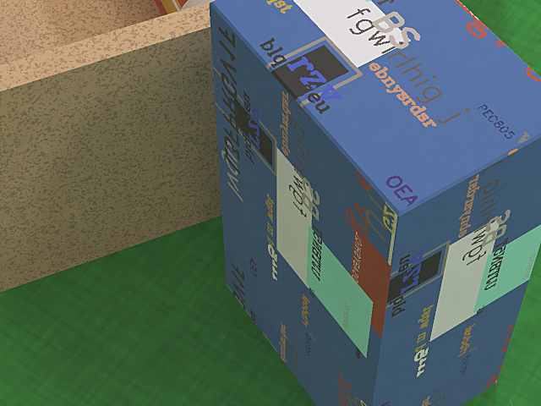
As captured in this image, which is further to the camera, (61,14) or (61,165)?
(61,14)

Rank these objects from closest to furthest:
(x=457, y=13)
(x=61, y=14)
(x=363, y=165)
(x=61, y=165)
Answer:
(x=363, y=165)
(x=457, y=13)
(x=61, y=165)
(x=61, y=14)

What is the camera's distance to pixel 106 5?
2.033 feet

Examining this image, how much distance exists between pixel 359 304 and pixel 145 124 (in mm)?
131

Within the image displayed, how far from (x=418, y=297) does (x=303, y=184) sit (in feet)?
0.169

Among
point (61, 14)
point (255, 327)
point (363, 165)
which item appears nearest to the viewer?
point (363, 165)

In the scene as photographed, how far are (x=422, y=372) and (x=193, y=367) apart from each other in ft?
0.355

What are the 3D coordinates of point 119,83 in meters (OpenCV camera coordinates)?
(-0.057, -0.045, 0.451)

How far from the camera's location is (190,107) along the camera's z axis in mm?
478

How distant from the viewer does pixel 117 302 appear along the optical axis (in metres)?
0.517

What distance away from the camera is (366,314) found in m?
0.391

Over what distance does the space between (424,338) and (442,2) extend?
0.374 feet

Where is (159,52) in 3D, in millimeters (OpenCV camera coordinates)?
(-41, -56, 447)

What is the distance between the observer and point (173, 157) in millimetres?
498

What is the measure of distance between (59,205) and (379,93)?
0.180m

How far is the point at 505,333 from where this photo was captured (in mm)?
455

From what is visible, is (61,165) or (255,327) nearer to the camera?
(61,165)

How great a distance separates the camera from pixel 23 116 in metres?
0.443

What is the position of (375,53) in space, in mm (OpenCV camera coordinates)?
(32, -46, 371)

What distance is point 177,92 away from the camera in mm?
468

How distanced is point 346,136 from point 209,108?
142mm

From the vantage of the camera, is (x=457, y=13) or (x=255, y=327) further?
(x=255, y=327)

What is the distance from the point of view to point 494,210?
0.369 metres
